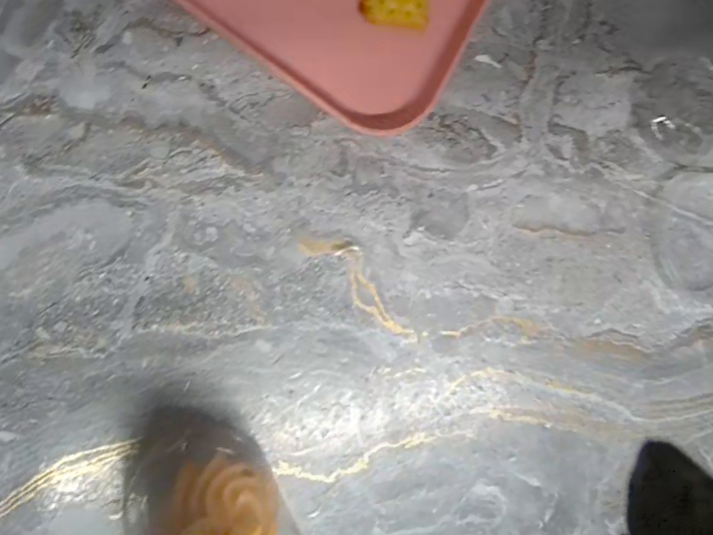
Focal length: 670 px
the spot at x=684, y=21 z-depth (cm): 36.8
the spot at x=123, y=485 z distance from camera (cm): 29.2
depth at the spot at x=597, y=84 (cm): 35.1
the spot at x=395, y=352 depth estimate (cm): 32.8
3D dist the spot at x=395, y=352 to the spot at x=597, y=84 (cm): 16.9
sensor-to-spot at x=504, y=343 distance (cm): 34.8
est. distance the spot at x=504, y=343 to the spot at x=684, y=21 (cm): 19.7
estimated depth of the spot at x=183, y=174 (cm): 28.2
